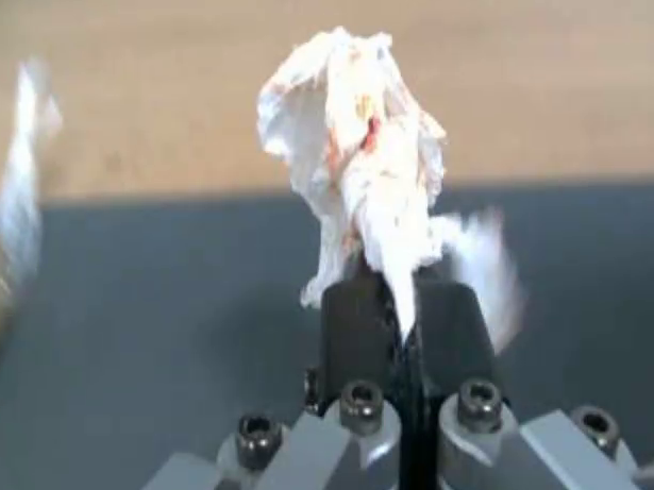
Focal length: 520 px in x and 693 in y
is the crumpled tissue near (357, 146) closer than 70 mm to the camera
no
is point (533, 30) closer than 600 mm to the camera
yes
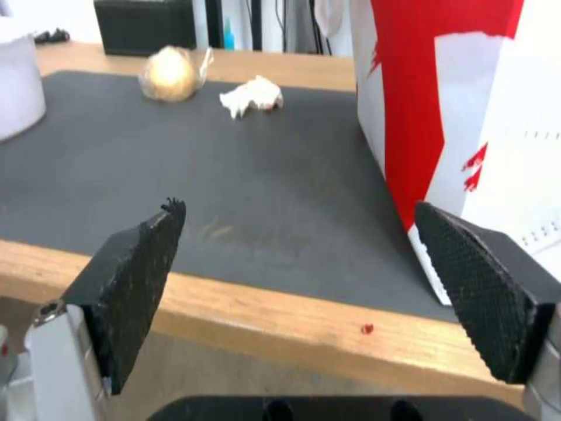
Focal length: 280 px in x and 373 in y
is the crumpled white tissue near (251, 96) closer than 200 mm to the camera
no
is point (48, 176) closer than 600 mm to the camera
yes
